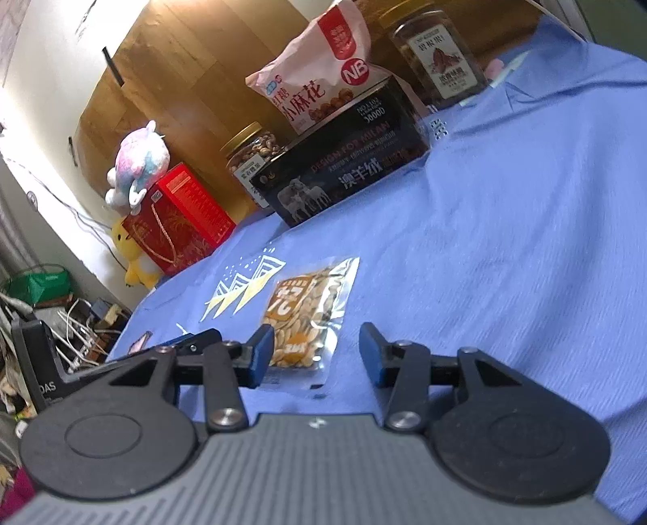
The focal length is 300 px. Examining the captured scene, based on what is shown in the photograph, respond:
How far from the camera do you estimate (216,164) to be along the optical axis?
0.555 m

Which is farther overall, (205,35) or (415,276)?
(205,35)

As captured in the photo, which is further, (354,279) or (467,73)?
(467,73)

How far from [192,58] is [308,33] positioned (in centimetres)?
24.2

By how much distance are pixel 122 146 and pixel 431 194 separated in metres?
0.592

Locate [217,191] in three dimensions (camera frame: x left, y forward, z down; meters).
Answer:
(0.211, 0.596, -0.151)

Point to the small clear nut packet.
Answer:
[309, 319]

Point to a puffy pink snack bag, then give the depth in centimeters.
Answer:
[324,69], 34.4 centimeters

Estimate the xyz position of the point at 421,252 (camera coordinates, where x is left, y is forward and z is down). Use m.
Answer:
(-0.067, 0.189, -0.007)

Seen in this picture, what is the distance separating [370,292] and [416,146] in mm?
165

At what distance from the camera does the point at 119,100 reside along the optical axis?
19.35 inches

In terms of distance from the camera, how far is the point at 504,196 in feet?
0.548

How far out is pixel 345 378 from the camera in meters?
0.155

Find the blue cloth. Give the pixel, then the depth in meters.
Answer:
(506, 242), 0.144 meters

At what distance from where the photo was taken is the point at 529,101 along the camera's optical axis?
0.204m

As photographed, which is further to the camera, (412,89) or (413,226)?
(412,89)

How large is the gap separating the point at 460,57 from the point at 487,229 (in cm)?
25.0

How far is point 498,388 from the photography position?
0.201ft

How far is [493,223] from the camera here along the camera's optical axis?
160 mm

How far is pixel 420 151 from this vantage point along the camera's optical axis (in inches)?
10.70

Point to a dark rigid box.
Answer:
(344, 174)
